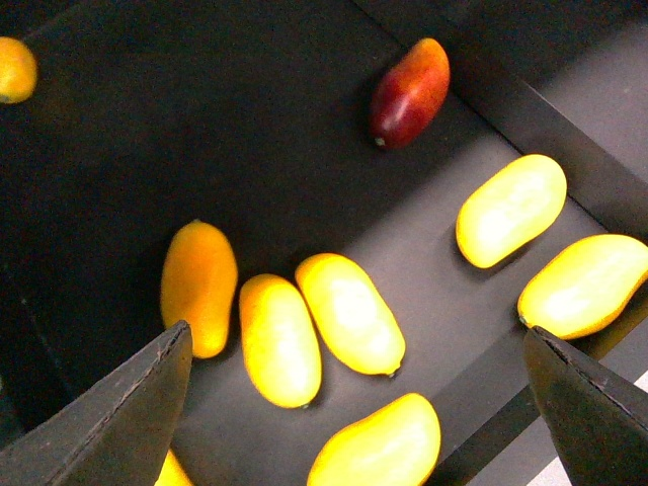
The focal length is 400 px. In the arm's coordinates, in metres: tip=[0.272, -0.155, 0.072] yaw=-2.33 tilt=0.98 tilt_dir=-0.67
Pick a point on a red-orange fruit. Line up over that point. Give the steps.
Red-orange fruit: at (410, 91)
Where the gripper would land: (370, 408)
Error right in the image ≈ 0.047 m
Error up in the image ≈ 0.270 m
Image right, in the arm's axes = (cos(yaw), sin(yaw)) = (cos(-2.33), sin(-2.33)) = (-0.688, -0.725)
Image up, in the arm's axes = (-sin(yaw), cos(yaw)) = (0.725, -0.688)
Move = error right · image right + error up · image up = 0.047 · (-0.688, -0.725) + 0.270 · (0.725, -0.688) = (0.163, -0.220) m
New position = tip + move = (0.272, -0.155) + (0.163, -0.220) = (0.435, -0.375) m
Length of the move = √(0.163² + (-0.220)²) = 0.274 m
Lined up before moving (within 0.02 m)? 0.274 ≥ 0.02, so no
